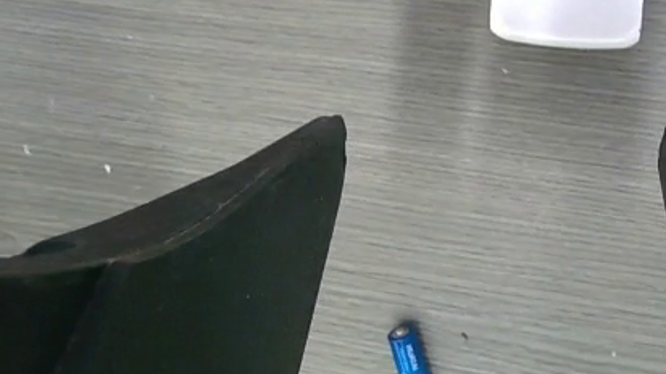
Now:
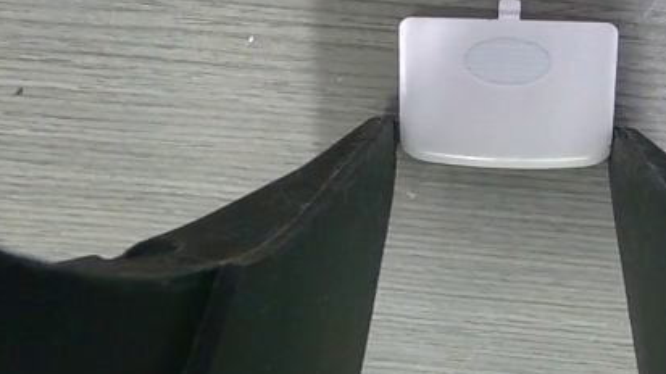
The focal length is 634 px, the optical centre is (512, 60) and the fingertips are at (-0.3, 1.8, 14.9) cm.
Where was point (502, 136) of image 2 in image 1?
[563, 21]
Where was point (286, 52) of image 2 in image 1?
out of view
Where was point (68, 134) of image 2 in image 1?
[269, 21]
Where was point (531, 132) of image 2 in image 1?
[584, 19]
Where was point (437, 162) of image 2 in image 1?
[520, 42]
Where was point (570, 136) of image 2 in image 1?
[611, 22]
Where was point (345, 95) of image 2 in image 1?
out of view
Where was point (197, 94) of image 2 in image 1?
out of view
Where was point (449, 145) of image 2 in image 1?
[526, 28]
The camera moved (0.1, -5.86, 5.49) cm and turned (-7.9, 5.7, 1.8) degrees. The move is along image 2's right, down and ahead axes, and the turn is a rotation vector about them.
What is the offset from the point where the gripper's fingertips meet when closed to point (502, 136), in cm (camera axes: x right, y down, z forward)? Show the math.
Same point in image 1: (563, 21)
Lens distortion: small
Without the rotation = (563, 21) rotated by (7.9, -5.7, -1.8) degrees = (497, -68)
Parallax in y = -68 - 136 = -204 px
Pixels from centre = -68 - 60 = -128 px
Depth = (focal length * move down - pixels from centre * move ahead) / parallax = (634 * (-5.86) - (-128) * 5.49) / (-204) = (-3715.24 - (-702.72)) / (-204) = -3012.52 / (-204) = 14.8 cm
Right of the camera = (x - centre x) * depth / focal length = (502 - 512) * 14.8 / 634 = -0.2 cm
Down from the camera = (y - centre y) * depth / focal length = (136 - 60) * 14.8 / 634 = 1.8 cm
Offset = (right, down, depth) - fingertips = (-0.2, 1.8, 14.8) - (-0.3, 1.8, 14.9) = (0.1, 0.0, -0.1) cm
Is that point where the fingertips would close? yes
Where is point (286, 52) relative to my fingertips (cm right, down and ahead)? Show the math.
Same point in image 1: out of view, so can't triangulate
Depth: about 14.5 cm
Right of the camera = (x - centre x) * depth / focal length = (286 - 512) * 14.5 / 634 = -5.2 cm
Down from the camera = (y - centre y) * depth / focal length = (52 - 60) * 14.5 / 634 = -0.2 cm
Offset = (right, down, depth) - fingertips = (-5.2, -0.2, 14.5) - (-0.3, 1.8, 14.9) = (-4.9, -2.0, -0.4) cm
Is that point where the fingertips would close? maybe
